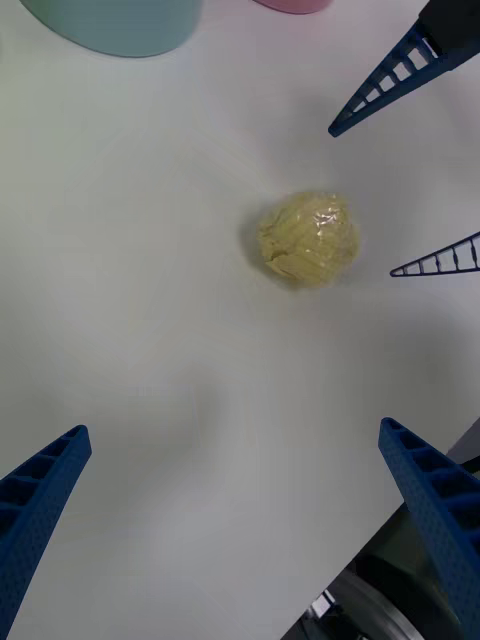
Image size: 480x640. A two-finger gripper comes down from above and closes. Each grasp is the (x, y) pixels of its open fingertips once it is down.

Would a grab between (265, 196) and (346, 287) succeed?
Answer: Yes

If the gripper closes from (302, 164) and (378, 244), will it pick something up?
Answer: No

